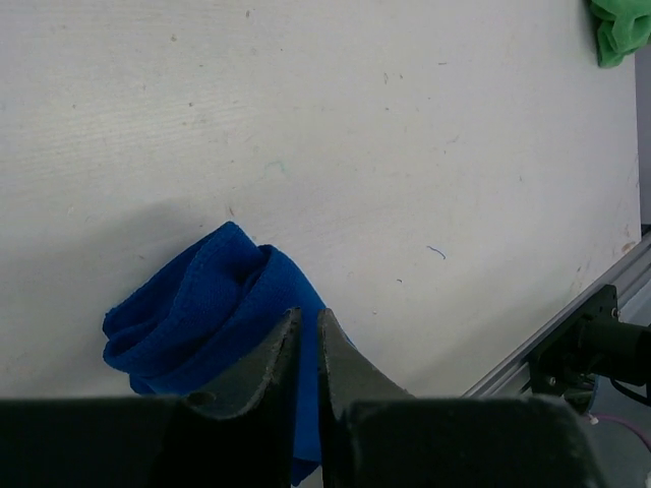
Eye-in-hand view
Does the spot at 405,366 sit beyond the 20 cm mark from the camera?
Yes.

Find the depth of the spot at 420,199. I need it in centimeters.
30 cm.

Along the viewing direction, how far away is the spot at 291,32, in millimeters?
225 mm.

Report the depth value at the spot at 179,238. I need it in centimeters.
20 cm.

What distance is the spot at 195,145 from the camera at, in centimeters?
20 cm.

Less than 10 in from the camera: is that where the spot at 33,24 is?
Yes.

